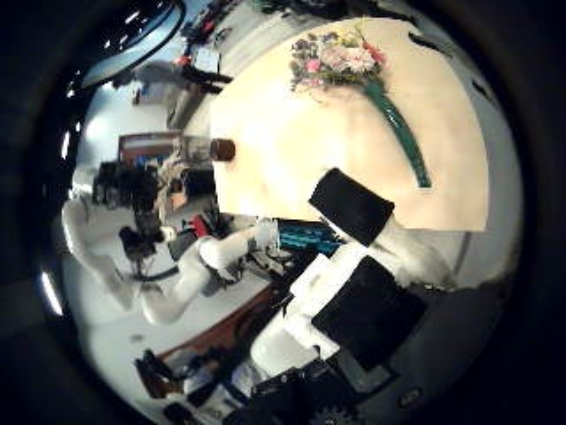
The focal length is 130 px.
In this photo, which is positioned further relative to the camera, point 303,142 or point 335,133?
point 303,142

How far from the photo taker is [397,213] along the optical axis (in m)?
0.27

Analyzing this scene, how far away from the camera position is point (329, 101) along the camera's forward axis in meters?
0.31

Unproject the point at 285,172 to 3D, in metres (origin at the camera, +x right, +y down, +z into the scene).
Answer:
(0.027, -0.130, 0.464)

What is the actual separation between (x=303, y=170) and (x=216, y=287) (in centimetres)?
159.0

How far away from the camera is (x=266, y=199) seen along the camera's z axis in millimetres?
554

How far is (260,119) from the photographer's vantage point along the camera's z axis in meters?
0.48

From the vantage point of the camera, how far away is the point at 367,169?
0.985 ft

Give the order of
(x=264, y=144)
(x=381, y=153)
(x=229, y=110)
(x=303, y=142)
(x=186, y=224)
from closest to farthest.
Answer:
1. (x=381, y=153)
2. (x=303, y=142)
3. (x=264, y=144)
4. (x=229, y=110)
5. (x=186, y=224)

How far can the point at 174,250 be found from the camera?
1.73 m

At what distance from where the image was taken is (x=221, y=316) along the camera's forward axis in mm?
1285

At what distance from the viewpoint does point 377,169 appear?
283 mm

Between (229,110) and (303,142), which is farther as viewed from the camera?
(229,110)

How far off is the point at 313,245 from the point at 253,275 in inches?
73.49

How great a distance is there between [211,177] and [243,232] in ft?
6.75

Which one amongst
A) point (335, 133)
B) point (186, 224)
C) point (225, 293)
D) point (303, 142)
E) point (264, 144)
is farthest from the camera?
point (186, 224)

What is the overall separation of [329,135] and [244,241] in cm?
46.6

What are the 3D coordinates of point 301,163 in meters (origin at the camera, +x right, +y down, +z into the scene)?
(0.076, -0.149, 0.419)

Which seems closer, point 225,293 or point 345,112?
point 345,112

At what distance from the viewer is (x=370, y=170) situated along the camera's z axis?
0.30 m

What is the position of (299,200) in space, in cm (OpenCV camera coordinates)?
(7.4, -2.9, 45.4)

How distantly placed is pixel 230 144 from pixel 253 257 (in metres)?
1.59

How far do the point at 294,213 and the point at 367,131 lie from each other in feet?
1.13
